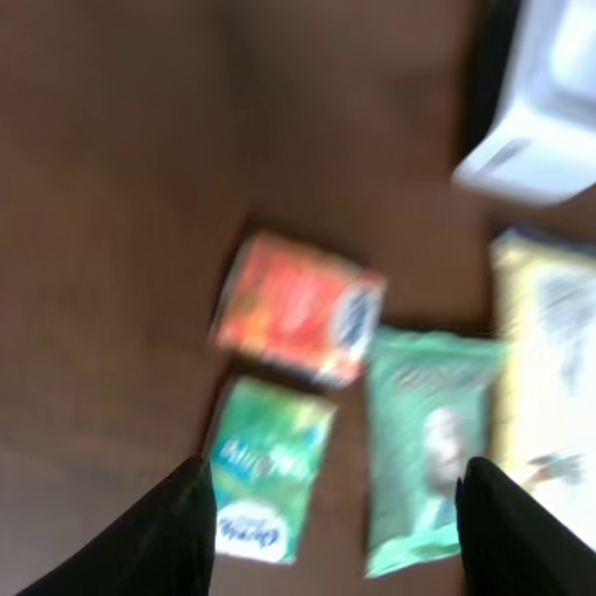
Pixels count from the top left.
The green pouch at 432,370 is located 0.189 m from the end effector's fingertips.
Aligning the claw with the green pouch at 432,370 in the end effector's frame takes 0.052 m to the right and 0.082 m down.
